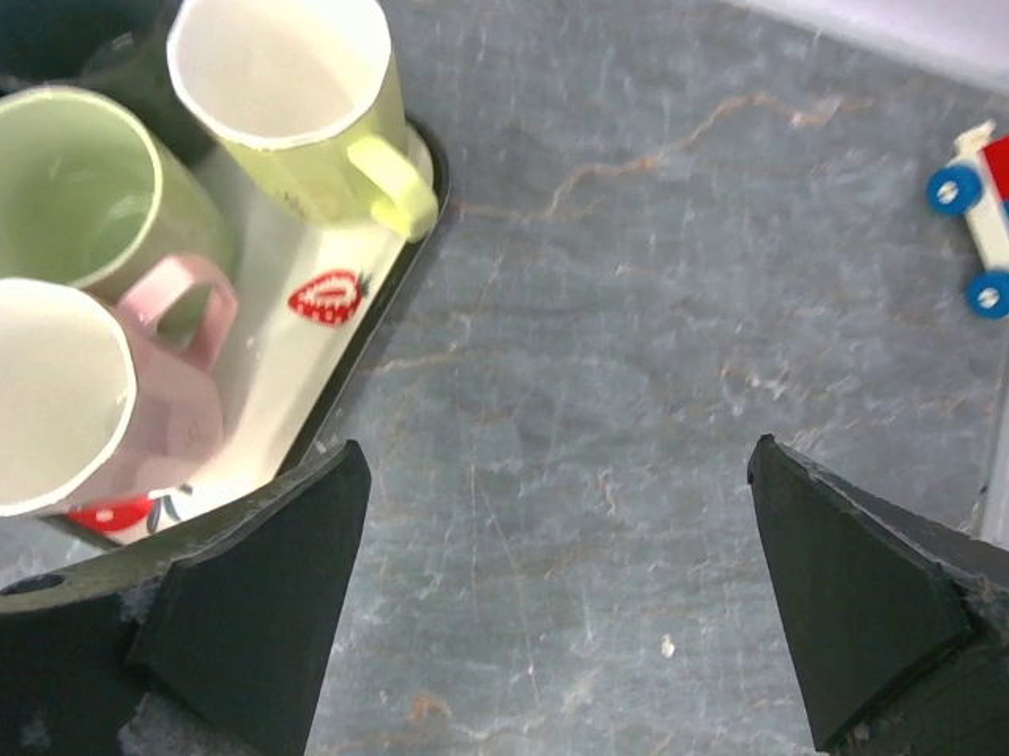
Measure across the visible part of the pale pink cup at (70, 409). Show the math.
Actual size ≈ 8.0 cm
Edges: (54, 283), (83, 505)
Size in the image = √((83 - 54)² + (505 - 283)²) = 224 px
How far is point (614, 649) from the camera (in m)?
0.348
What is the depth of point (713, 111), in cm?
40.2
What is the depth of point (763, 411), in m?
0.375
